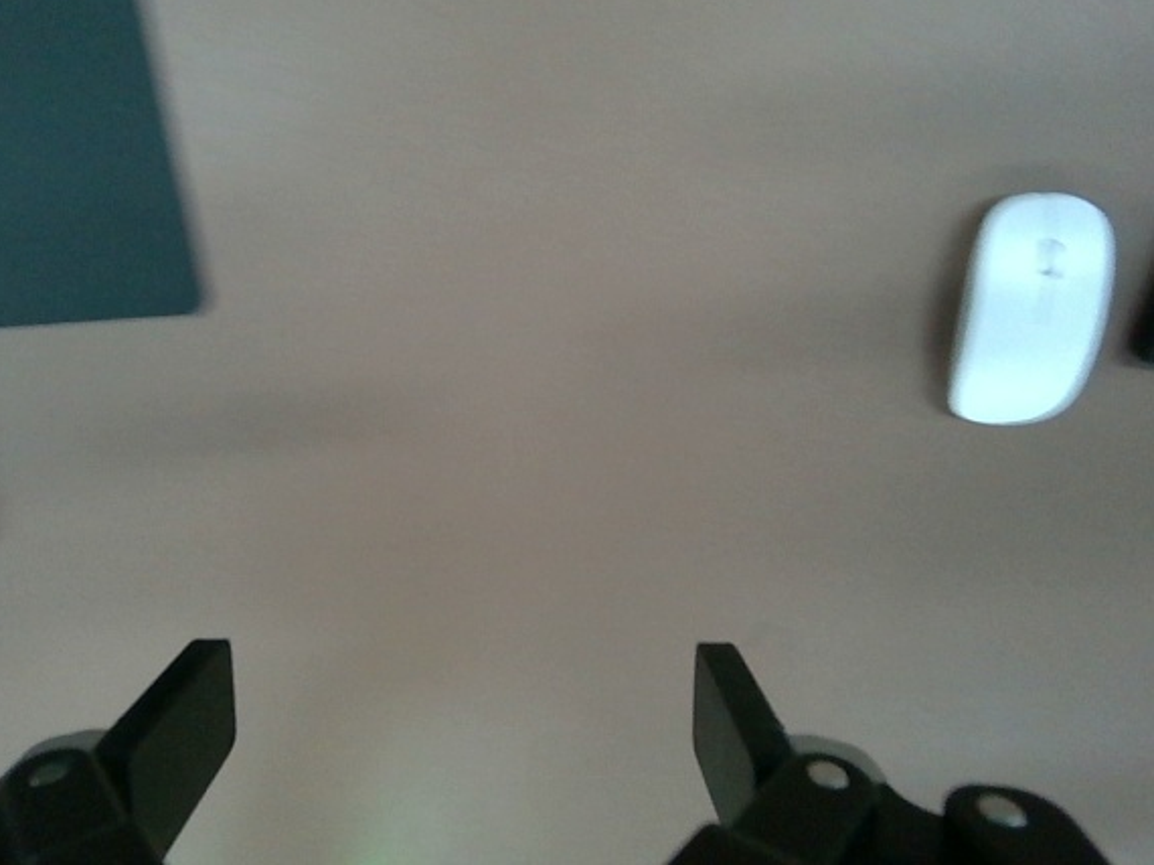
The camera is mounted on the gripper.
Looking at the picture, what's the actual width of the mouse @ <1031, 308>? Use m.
~0.064 metres
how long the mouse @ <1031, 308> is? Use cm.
~10.8 centimetres
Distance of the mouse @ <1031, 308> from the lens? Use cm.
~34.7 centimetres
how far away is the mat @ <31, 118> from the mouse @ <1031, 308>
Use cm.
~47.3 centimetres
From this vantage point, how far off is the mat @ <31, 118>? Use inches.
~14.7 inches
